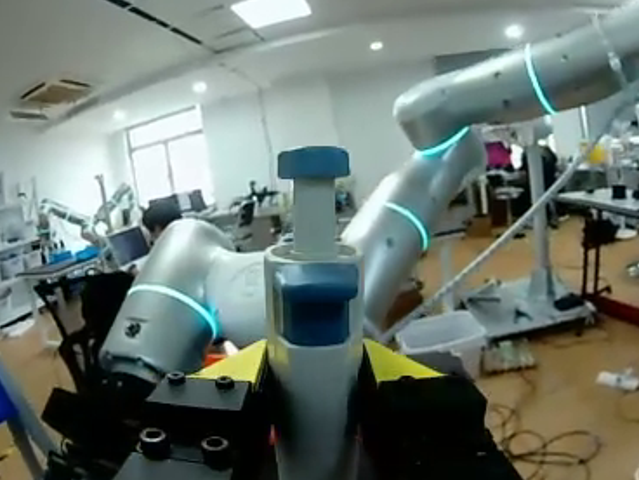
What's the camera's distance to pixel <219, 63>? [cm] 369.4 centimeters
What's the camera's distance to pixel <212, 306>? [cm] 32.7 centimeters
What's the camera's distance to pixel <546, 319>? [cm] 189.4 centimeters
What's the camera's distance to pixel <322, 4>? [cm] 287.5 centimeters
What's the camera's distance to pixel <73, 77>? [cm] 300.1 centimeters
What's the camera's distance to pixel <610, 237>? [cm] 303.1 centimeters
